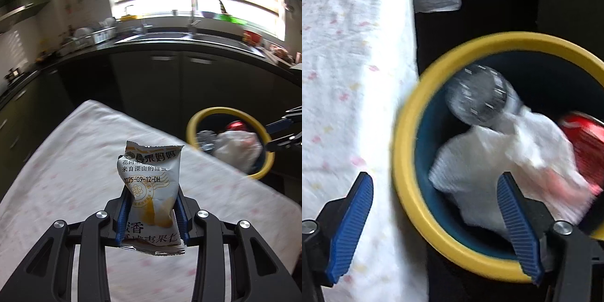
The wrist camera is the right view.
**Question:** Estimate how far from the lens the red can seen at column 592, row 133 is.
**Answer:** Depth: 196 millimeters.

**Question:** Estimate how far from the lens the bottle seen at column 480, row 95 is.
**Answer:** Depth: 245 millimeters.

**Question:** gripper aperture needed for the bottle seen at column 480, row 95?
**Answer:** I'd estimate 61 millimeters.

